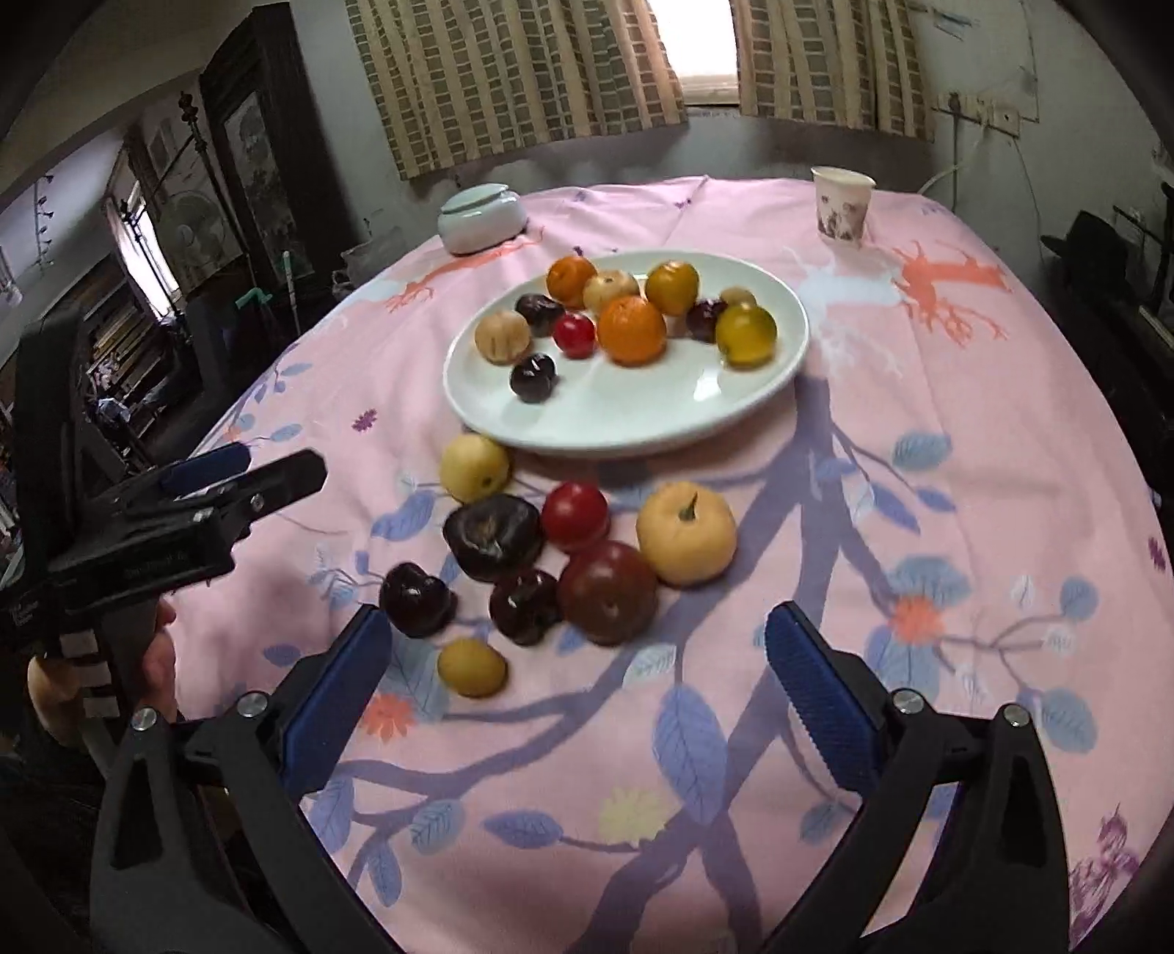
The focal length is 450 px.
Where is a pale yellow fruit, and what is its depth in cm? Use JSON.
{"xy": [476, 464], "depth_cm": 24.1}
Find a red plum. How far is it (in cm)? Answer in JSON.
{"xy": [575, 516], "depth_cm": 20.7}
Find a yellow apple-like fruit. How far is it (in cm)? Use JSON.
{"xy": [685, 534], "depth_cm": 18.1}
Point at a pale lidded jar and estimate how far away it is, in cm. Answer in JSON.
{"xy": [483, 213], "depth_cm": 56.3}
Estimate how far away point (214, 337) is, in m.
1.504
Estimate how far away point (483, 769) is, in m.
0.149
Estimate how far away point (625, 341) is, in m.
0.287
